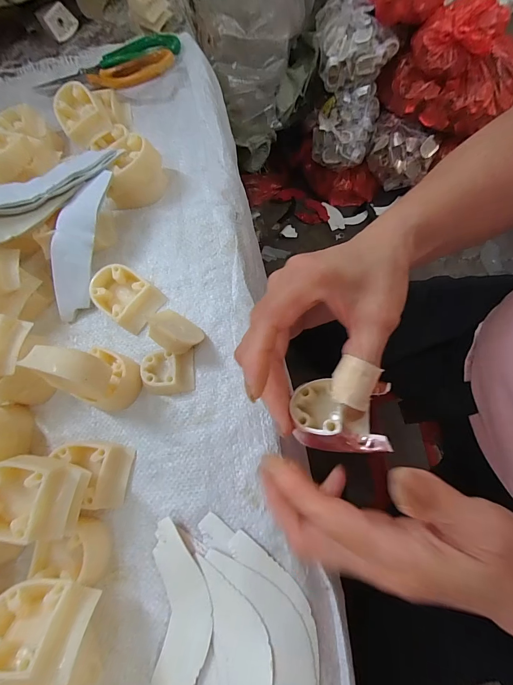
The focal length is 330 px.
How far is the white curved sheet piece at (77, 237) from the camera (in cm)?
30.2
